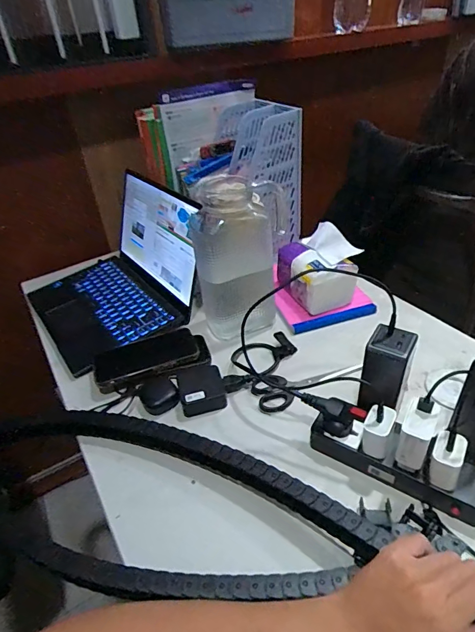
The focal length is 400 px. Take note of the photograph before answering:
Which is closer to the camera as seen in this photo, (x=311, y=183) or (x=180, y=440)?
(x=180, y=440)

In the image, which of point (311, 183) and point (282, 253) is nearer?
point (282, 253)

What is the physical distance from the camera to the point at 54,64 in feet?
2.71

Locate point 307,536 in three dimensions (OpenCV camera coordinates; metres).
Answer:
(0.073, 0.232, 0.421)

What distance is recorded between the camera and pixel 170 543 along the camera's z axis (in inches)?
17.37

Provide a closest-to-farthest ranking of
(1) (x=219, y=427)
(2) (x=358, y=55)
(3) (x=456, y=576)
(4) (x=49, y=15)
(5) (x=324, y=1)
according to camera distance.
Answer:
1. (3) (x=456, y=576)
2. (1) (x=219, y=427)
3. (4) (x=49, y=15)
4. (5) (x=324, y=1)
5. (2) (x=358, y=55)

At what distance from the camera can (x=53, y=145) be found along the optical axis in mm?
753

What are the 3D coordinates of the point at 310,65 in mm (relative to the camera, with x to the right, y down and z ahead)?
(210, -721, 1151)

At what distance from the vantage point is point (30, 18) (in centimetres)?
72.6

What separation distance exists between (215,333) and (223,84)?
528mm

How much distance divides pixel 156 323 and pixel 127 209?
1.117 feet

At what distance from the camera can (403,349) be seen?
468 mm

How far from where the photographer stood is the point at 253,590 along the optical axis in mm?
367

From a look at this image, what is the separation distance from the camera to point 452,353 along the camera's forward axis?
651 mm

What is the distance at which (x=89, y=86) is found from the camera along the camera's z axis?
94.7 cm

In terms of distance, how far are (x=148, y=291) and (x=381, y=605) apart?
2.179ft

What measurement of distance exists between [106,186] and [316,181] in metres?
0.72

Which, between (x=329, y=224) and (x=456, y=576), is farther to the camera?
(x=329, y=224)

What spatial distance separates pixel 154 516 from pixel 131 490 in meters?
0.05

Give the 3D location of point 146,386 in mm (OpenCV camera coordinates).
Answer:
(-142, 111, 624)

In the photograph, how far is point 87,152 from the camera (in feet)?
3.15

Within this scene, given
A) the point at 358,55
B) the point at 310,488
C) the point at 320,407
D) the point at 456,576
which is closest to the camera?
the point at 456,576

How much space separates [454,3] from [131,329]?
4.578 ft
